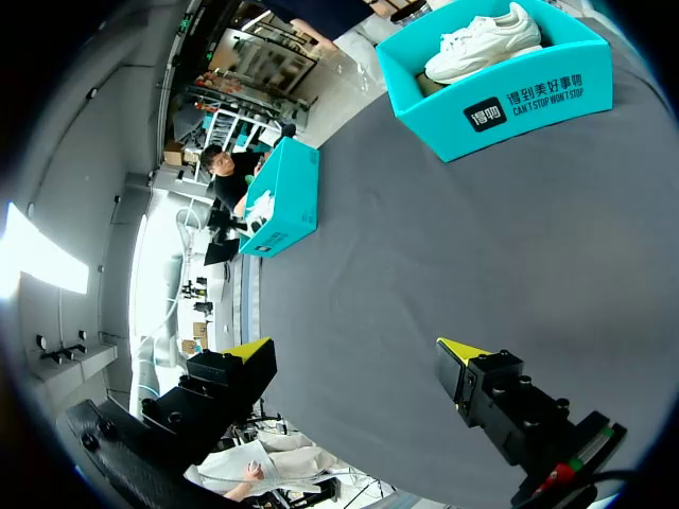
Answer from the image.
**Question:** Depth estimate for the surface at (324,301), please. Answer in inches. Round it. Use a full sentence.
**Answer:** In this image, the depth of the surface at (324,301) is roughly 22 inches.

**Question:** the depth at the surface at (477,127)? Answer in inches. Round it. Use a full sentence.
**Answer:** The range from the camera to the surface at (477,127) is 10 inches.

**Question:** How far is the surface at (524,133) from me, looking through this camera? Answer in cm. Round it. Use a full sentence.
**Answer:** The surface at (524,133) sits 23 centimetres from the camera.

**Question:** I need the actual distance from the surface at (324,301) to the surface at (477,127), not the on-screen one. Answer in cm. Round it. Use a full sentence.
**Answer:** The distance separating the surface at (324,301) and the surface at (477,127) is roughly 50 centimetres.

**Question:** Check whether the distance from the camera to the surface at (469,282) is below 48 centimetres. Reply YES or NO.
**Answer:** YES.

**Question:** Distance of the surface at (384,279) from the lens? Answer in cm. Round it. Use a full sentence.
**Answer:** The camera sees the surface at (384,279) at a depth of 42 centimetres.

